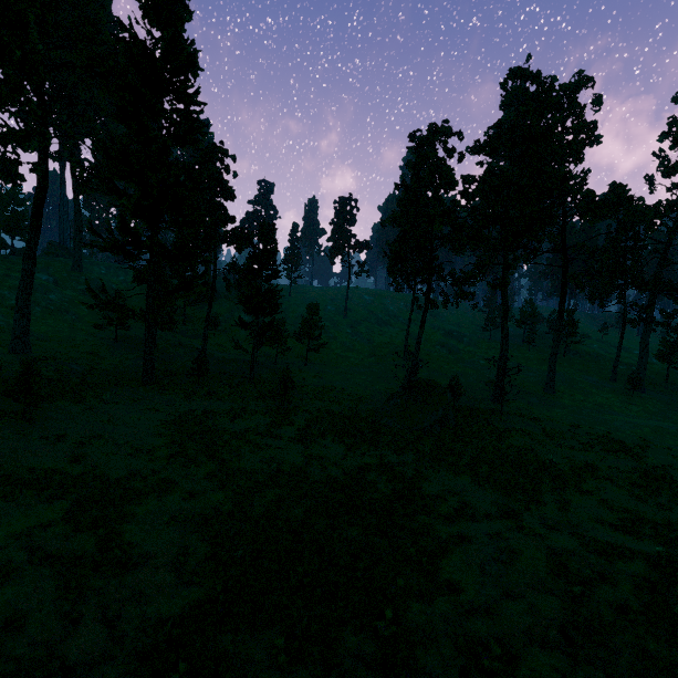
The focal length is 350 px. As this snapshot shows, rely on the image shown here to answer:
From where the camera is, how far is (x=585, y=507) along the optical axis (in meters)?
18.4

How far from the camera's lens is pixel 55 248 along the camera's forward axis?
71022 millimetres

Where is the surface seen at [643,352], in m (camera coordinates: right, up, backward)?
(41.96, -1.85, -48.40)

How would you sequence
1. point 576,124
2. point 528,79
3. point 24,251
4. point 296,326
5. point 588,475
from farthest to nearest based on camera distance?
point 296,326 > point 576,124 > point 528,79 > point 24,251 > point 588,475

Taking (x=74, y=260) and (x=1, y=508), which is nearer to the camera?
(x=1, y=508)

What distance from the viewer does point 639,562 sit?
39.7ft

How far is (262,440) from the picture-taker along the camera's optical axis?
2275 centimetres

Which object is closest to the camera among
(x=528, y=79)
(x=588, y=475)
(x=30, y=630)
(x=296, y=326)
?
(x=30, y=630)

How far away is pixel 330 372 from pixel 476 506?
3165cm

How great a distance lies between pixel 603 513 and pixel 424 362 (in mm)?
38791

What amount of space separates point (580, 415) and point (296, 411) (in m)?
29.0

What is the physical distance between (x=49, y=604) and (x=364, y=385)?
34.9 meters

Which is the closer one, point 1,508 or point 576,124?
point 1,508

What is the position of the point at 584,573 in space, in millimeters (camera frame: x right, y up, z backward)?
(7850, -7505, -11246)

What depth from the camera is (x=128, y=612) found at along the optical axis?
9962mm

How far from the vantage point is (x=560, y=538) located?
13784 mm

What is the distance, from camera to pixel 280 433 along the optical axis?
25.1 m

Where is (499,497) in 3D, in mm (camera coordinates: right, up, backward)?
(8469, -8367, -18623)

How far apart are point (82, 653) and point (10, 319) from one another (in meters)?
45.4

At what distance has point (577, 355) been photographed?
6327cm

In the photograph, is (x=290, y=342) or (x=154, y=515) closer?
(x=154, y=515)

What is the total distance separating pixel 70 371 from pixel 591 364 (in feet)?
236

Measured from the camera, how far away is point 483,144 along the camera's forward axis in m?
37.9
